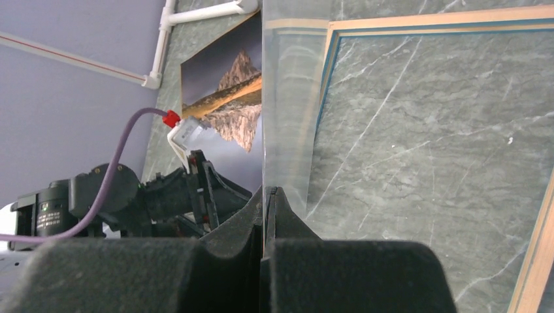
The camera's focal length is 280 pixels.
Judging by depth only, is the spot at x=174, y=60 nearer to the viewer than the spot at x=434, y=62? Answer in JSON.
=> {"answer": false}
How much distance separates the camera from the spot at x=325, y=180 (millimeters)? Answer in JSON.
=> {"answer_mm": 460}
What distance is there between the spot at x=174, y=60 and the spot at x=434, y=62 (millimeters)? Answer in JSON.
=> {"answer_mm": 684}
